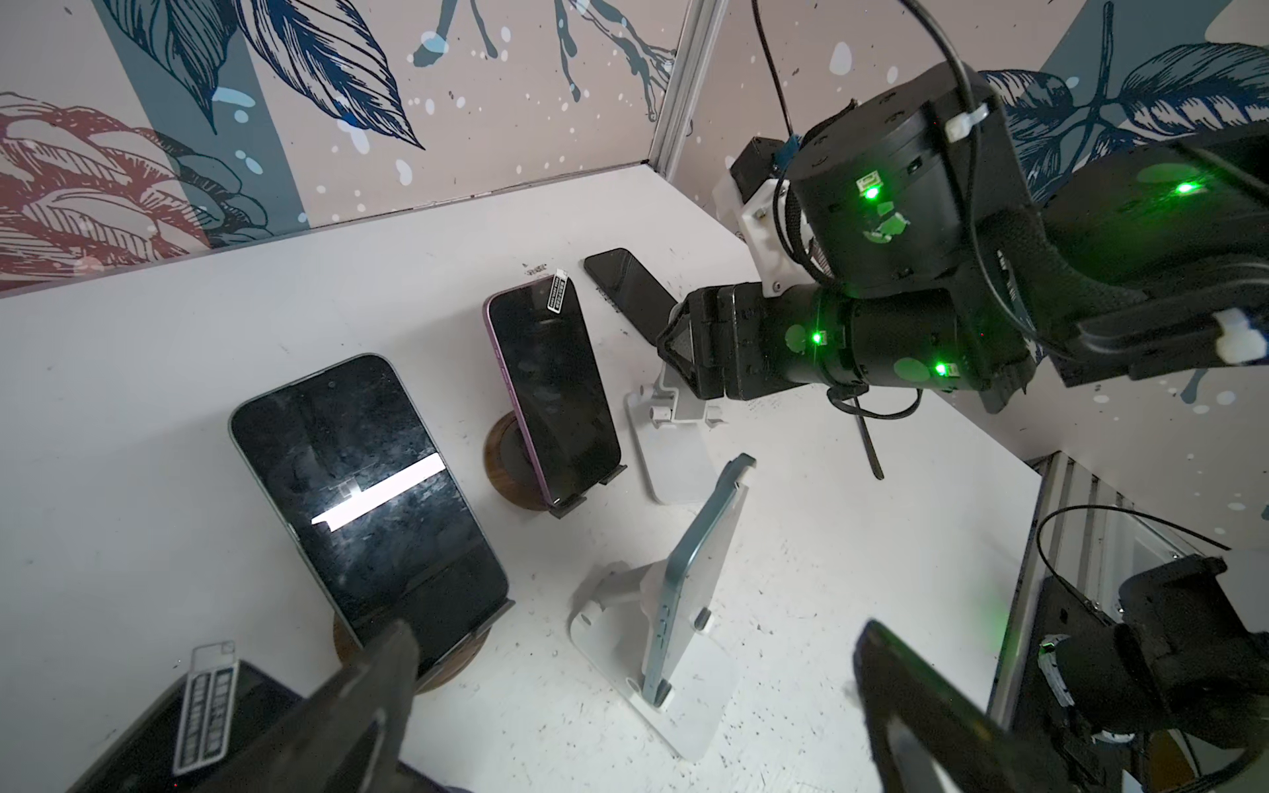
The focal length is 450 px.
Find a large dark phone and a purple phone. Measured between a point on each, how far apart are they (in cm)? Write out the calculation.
Large dark phone: pixel (364, 495), depth ≈ 21.7 cm
Purple phone: pixel (548, 390), depth ≈ 30.7 cm
Gap across the image ≈ 8.7 cm
Depth gap = 30.7 − 21.7 = 9.0 cm
Distance = √(gap across the image² + depth gap²) = √(8.7² + 9.0²) = 12.5 cm
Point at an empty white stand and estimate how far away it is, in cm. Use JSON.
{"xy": [670, 466], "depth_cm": 40.3}
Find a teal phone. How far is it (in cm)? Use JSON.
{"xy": [693, 569], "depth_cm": 17.9}
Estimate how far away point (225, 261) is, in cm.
41.0
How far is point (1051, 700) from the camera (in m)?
0.352
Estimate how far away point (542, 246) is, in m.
0.554
